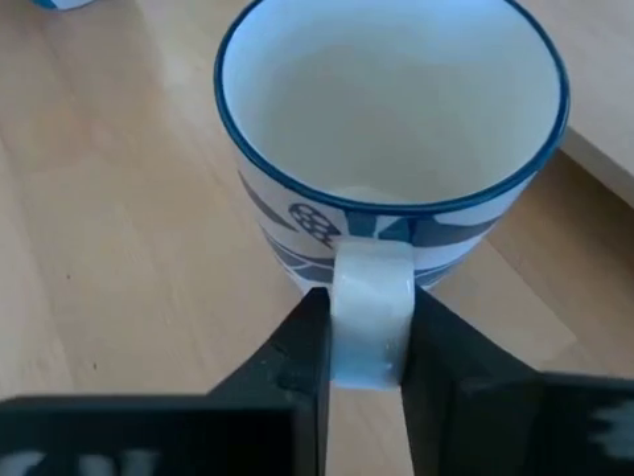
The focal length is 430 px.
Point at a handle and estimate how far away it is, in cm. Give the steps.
Pixel: (371, 308)
Edge pixels: (372, 239), (372, 388)
Size in the image = 388 − 239 = 149 px
Real size ≈ 3.2 cm
Distance from the camera = focal length × real size / size in the image = 430 × 3.2 / 149 = 9.2 cm
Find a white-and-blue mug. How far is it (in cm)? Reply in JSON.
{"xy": [392, 99], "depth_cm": 13.9}
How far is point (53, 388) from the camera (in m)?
0.173
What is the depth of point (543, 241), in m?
0.197
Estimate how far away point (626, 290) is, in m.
0.184
